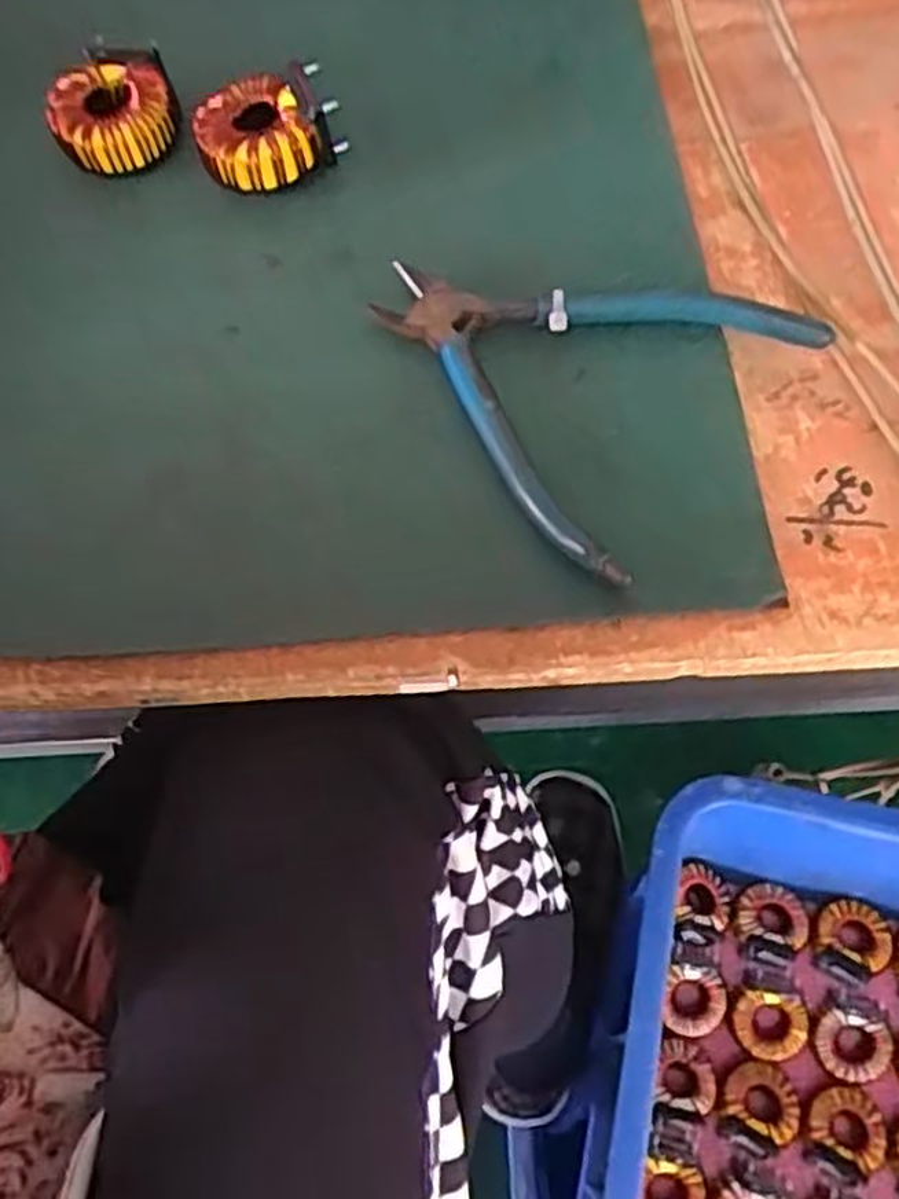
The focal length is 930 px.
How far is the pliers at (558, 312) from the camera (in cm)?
32.3
